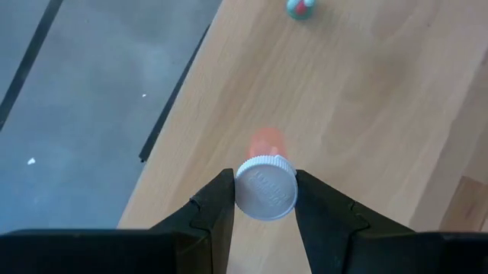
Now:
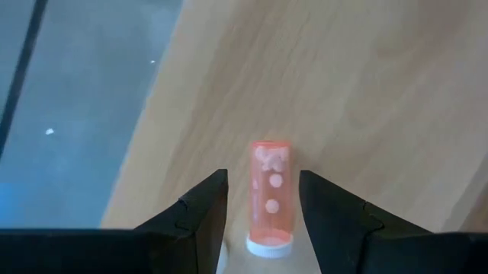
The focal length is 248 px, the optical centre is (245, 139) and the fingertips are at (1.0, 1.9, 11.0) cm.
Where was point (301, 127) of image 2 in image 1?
[290, 151]
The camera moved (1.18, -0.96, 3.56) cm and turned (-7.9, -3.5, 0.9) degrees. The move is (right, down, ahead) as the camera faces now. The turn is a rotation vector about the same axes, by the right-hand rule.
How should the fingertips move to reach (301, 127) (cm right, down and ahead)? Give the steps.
Same point in image 1: (290, 151)
Lens distortion: small
Without the rotation = (290, 151) rotated by (7.9, 3.5, -0.9) degrees = (306, 116)
Parallax in y = 116 - 127 = -11 px
Pixels from centre = 116 - 139 = -23 px
Depth = (focal length × move down - pixels from centre × move ahead) / parallax = (248 × (-0.96) - (-23) × 3.56) / (-11) = (-238.08 - (-81.88)) / (-11) = -156.2 / (-11) = 14.2 cm
Right of the camera = (x - centre x) × depth / focal length = (301 - 245) × 14.2 / 248 = 3.2 cm
Down from the camera = (y - centre y) × depth / focal length = (127 - 139) × 14.2 / 248 = -0.7 cm
Offset = (right, down, depth) - fingertips = (3.2, -0.7, 14.2) - (1.0, 1.9, 11.0) = (2.2, -2.6, 3.2) cm
Is that point where the fingertips would close? no
